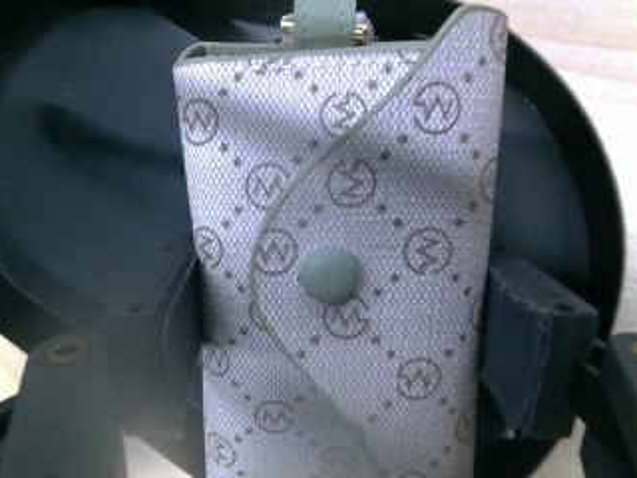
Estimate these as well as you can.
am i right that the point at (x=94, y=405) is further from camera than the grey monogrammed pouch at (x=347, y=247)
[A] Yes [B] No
[B] No
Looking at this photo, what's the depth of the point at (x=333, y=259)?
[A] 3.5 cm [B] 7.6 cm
[B] 7.6 cm
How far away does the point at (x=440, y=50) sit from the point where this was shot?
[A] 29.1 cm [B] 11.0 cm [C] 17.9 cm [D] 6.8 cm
[D] 6.8 cm
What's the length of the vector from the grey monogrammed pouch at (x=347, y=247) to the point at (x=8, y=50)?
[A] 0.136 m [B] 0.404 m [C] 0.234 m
[C] 0.234 m
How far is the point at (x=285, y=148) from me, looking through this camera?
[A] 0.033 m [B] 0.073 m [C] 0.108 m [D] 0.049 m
[B] 0.073 m
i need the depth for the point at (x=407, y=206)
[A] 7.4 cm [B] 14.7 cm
[A] 7.4 cm
